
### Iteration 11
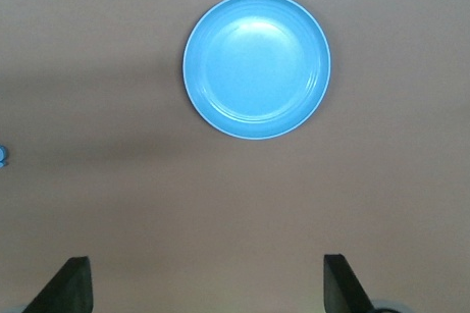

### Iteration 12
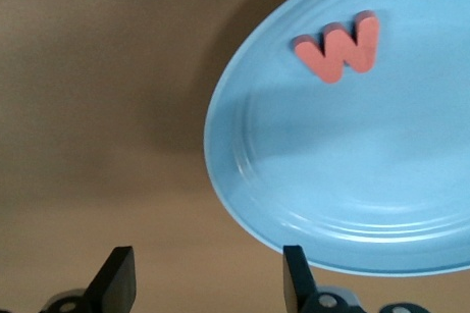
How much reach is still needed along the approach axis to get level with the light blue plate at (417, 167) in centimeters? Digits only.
5.2
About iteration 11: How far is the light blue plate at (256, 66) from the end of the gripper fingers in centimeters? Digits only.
40.7
